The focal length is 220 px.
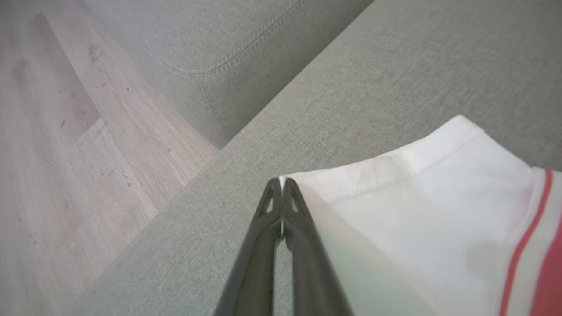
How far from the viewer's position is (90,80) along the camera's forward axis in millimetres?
849

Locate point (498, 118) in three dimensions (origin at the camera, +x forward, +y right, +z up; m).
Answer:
(0.131, 0.139, 0.031)

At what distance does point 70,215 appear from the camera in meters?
0.669

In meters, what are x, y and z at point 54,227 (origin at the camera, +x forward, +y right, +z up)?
(0.671, -0.749, -0.201)

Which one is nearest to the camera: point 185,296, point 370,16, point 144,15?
point 185,296

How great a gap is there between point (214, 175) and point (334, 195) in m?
0.104

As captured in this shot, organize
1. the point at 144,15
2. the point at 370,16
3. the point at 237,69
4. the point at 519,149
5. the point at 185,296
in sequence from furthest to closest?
the point at 144,15, the point at 237,69, the point at 370,16, the point at 185,296, the point at 519,149

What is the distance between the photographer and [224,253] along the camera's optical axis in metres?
0.154

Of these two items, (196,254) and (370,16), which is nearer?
(196,254)

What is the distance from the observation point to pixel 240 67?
27.4cm

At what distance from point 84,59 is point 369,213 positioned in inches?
51.52

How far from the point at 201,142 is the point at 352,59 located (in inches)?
21.20

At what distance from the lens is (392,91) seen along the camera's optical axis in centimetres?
16.0

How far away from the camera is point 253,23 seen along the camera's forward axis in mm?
266

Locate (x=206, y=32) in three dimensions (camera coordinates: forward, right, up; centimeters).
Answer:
(26.9, -9.4, 17.2)

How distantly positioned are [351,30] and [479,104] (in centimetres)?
12.6

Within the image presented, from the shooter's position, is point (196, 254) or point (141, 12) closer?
point (196, 254)

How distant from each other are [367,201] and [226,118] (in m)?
0.237

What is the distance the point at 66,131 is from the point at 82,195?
0.310m

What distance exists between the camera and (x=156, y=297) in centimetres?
15.8

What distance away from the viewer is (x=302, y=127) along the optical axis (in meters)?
0.174

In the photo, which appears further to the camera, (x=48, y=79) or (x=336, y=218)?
(x=48, y=79)

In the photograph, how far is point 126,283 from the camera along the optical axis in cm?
17.3
